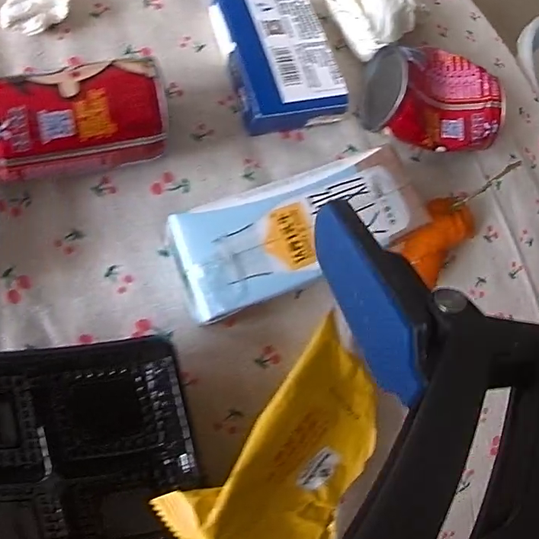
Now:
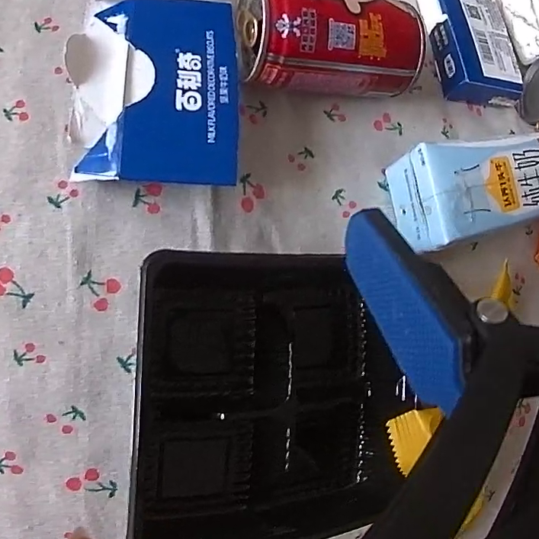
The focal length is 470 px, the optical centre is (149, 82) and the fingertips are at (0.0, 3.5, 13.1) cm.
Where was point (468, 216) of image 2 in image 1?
[235, 287]
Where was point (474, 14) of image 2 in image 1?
[275, 29]
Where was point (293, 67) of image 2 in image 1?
[17, 166]
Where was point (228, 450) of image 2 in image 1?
[34, 510]
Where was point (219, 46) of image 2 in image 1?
out of view
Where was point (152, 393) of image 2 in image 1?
out of view
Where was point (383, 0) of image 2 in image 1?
[115, 66]
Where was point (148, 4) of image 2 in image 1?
out of view
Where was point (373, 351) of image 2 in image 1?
[167, 419]
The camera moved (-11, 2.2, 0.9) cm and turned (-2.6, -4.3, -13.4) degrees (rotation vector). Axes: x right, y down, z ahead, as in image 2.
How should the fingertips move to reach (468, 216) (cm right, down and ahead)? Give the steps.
In image 1: (235, 287)
Lens distortion: too large to triangulate
Estimated depth ~ 16.4 cm
Right of the camera ~ 13.9 cm
Down from the camera ~ 5.9 cm
From the fingertips = (right, down, depth) - fingertips = (13.9, 5.9, 16.4) - (0.0, 3.5, 13.1) = (13.9, 2.4, 3.3) cm
Would the fingertips close on that exact spot? no
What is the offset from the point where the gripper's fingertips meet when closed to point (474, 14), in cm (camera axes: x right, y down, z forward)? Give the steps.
In image 1: (275, 29)
Lens distortion: too large to triangulate
Estimated depth ~ 24.6 cm
Right of the camera ~ 20.8 cm
Down from the camera ~ -4.4 cm
From the fingertips = (right, down, depth) - fingertips = (20.8, -4.4, 24.6) - (0.0, 3.5, 13.1) = (20.8, -7.9, 11.5) cm
Would the fingertips close on that exact spot? no
